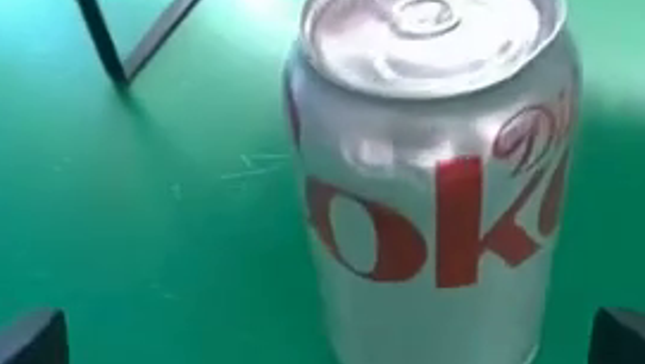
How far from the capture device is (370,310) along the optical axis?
0.653ft

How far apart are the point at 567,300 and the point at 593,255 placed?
0.020 meters

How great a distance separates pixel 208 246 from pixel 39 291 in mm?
65

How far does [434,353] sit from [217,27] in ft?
0.727

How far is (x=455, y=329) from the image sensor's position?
198mm

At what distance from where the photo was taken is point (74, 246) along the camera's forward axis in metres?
0.291

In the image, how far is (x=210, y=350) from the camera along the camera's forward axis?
254mm

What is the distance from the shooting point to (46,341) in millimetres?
95

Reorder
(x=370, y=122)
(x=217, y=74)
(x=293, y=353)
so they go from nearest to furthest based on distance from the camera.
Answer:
(x=370, y=122) → (x=293, y=353) → (x=217, y=74)

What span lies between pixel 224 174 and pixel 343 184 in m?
0.147

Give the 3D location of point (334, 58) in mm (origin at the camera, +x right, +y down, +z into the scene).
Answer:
(2, -25, 158)

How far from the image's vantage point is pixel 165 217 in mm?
295

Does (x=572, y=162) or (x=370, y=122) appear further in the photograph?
(x=572, y=162)

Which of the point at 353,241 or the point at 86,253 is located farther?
the point at 86,253

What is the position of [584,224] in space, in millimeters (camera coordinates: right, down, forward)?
(89, 15, 270)

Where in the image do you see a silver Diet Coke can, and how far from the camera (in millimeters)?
(434, 172), 159 millimeters

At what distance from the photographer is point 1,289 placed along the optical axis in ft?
0.922

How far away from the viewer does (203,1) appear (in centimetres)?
39.1
